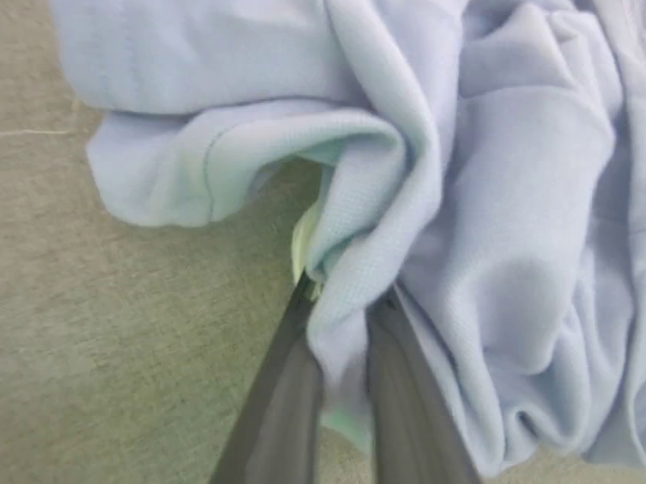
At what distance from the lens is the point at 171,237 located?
132 mm

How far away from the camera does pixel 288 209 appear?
146 millimetres

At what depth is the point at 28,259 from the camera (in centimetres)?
12.0

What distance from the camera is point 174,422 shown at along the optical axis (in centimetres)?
12.9

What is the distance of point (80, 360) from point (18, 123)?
0.08 metres

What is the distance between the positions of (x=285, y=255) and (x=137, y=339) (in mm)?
59

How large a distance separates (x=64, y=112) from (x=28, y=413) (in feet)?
0.33

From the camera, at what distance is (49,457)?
0.385 ft

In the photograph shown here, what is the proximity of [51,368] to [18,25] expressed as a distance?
12.0 centimetres

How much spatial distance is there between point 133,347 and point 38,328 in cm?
3.0

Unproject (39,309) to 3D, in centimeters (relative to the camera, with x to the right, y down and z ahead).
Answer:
(-9.2, 2.2, 12.0)

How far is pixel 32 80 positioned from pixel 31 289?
0.239 feet

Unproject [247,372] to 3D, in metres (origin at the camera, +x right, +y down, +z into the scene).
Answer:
(-0.027, 0.047, 0.137)

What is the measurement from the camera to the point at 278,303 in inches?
5.60

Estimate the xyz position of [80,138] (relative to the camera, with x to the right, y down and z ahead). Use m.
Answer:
(-0.085, -0.037, 0.128)

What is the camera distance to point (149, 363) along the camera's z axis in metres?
0.13

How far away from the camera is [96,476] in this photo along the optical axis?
0.12 m

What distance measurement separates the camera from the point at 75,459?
120 millimetres
